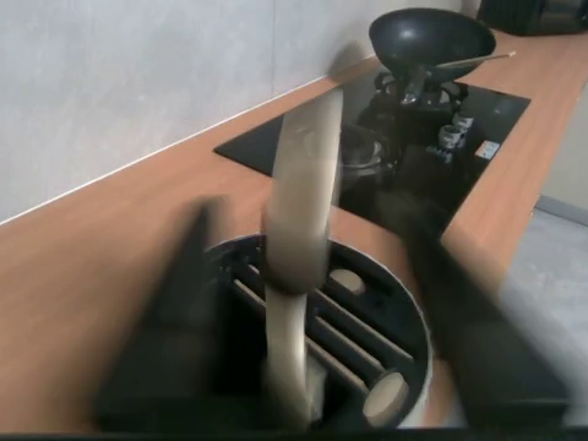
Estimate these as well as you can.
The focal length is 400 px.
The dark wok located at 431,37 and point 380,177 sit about 0.395 meters from each other.
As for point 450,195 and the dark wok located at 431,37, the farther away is the dark wok located at 431,37.
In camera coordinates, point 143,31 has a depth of 0.523 meters.
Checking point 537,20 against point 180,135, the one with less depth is point 180,135.
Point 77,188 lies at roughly 0.540 meters from the camera.
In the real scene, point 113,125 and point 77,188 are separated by 0.101 meters, point to point.
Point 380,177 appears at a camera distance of 0.644 meters.
